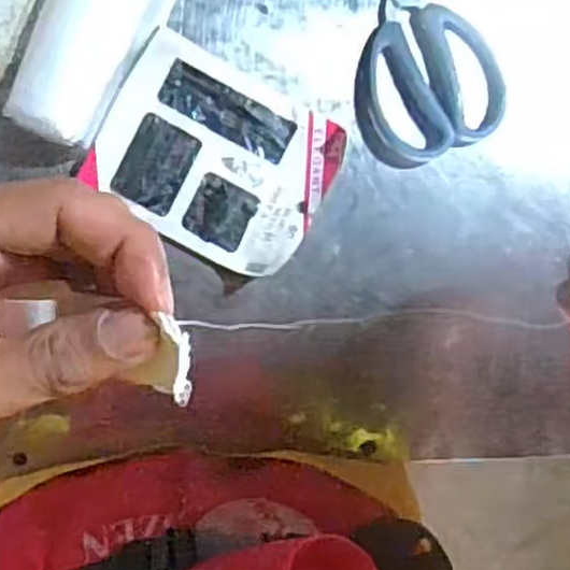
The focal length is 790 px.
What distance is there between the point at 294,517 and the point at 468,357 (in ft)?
0.67

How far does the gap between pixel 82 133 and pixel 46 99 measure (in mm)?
30

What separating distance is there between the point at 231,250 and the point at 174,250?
0.127 feet

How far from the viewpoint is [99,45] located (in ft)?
1.68

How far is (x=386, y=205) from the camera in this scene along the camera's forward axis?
1.846ft

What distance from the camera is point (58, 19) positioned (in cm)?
50.8

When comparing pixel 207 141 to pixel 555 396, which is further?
pixel 555 396

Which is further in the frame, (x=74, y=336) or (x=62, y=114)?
(x=62, y=114)

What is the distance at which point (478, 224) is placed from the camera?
1.880ft

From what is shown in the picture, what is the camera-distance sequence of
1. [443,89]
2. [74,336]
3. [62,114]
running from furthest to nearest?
[443,89] > [62,114] > [74,336]

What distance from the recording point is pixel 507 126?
571mm

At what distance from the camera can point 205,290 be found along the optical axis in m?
0.54

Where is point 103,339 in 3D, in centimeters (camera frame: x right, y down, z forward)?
(-5.1, 1.5, 22.1)

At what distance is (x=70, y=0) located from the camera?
0.51m

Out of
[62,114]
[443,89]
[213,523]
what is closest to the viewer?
[213,523]

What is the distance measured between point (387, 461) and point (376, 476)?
0.045 ft

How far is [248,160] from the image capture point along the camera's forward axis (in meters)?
0.53

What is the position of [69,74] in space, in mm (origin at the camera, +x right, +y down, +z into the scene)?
(-139, -135, 509)

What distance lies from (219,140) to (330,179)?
3.20 inches

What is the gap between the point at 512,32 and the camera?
58.7 centimetres

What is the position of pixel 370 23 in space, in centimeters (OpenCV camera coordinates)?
(5.7, -17.7, 55.1)

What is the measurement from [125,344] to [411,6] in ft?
1.39

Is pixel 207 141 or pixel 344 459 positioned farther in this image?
pixel 344 459
